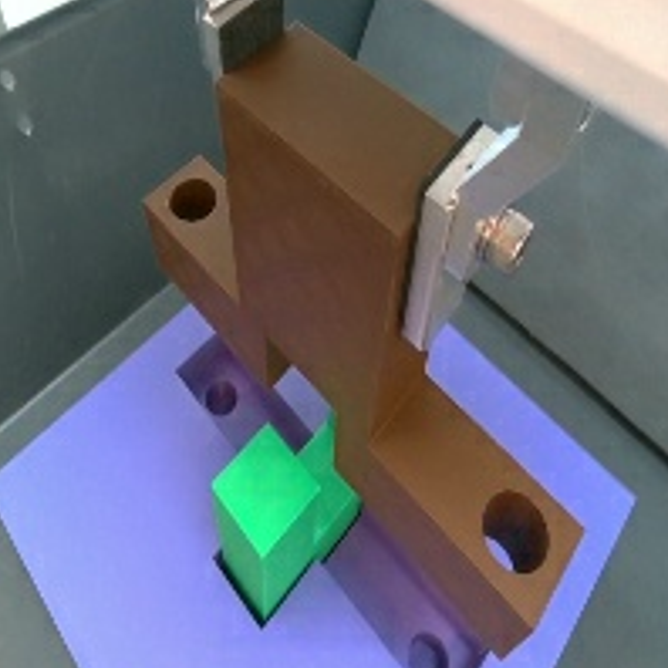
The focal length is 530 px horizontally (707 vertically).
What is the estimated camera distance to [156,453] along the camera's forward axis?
0.844 feet

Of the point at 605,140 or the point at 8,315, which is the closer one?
the point at 8,315

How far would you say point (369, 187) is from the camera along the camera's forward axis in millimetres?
114

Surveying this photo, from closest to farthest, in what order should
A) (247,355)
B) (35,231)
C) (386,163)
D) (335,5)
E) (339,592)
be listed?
(386,163), (247,355), (339,592), (35,231), (335,5)

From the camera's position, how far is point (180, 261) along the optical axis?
0.681ft

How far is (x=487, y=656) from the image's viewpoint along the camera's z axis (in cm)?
22.9

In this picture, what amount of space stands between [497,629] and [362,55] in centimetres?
36.7

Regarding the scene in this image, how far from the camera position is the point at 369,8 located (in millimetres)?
439

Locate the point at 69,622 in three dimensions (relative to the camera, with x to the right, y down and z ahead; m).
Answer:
(-0.113, 0.092, 0.216)

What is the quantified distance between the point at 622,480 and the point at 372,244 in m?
0.297

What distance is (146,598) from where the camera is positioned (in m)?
0.225

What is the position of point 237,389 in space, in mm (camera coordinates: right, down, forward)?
(-56, 24, 304)

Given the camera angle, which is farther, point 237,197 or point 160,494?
point 160,494

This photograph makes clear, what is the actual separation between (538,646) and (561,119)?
20.0cm

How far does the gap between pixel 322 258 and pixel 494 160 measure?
0.047 metres

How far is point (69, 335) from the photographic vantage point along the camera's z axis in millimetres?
331

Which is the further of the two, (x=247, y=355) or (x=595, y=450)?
(x=595, y=450)

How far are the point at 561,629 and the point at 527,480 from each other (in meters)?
0.109

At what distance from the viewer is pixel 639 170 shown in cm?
34.7

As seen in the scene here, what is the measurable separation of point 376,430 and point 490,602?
0.159ft

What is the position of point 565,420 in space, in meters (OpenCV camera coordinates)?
(0.153, 0.043, 0.357)

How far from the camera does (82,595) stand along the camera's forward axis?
0.222m

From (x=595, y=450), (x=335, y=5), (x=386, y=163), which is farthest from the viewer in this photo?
(x=335, y=5)
